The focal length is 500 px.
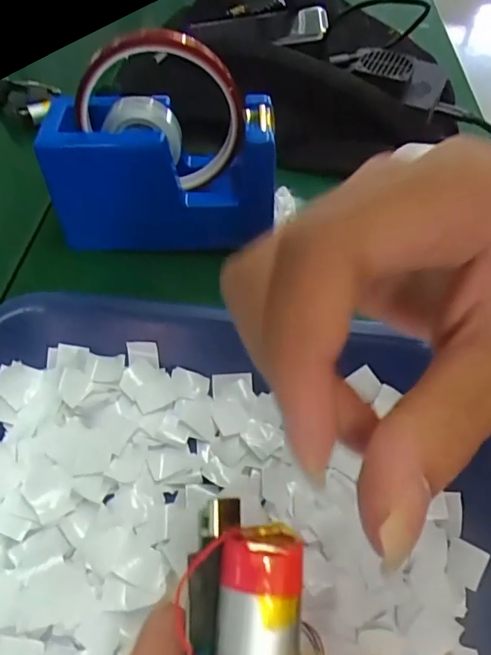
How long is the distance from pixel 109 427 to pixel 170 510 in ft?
0.162

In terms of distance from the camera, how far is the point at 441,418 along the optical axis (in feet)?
0.333

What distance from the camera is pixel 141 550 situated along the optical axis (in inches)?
7.81

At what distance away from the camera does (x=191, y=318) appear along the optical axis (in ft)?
0.818

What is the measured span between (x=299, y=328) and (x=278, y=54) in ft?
1.076

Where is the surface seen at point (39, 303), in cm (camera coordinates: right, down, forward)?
(-10.1, -1.2, 24.3)

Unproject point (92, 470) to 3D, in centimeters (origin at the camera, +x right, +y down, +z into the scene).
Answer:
(-6.8, 6.3, 22.1)

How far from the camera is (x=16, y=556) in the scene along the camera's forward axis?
0.193 m

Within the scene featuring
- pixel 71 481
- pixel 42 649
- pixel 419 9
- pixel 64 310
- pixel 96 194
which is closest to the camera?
pixel 42 649

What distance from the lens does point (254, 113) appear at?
0.274m

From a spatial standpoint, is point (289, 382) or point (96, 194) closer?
point (289, 382)

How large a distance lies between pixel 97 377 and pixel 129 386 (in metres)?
0.016

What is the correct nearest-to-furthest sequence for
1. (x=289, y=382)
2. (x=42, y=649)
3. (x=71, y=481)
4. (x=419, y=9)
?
(x=289, y=382) → (x=42, y=649) → (x=71, y=481) → (x=419, y=9)

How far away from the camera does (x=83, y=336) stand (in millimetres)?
249

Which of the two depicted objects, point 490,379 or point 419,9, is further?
point 419,9

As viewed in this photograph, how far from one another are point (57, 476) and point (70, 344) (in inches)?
2.61

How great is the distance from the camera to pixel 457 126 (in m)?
0.405

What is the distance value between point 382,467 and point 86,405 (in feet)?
0.565

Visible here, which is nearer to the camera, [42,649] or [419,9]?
[42,649]

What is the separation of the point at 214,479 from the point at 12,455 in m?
0.087

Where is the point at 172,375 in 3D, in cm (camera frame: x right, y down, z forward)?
(-3.7, 2.4, 25.1)

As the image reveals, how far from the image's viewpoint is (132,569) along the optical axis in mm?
192

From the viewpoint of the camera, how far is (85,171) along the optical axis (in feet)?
0.892
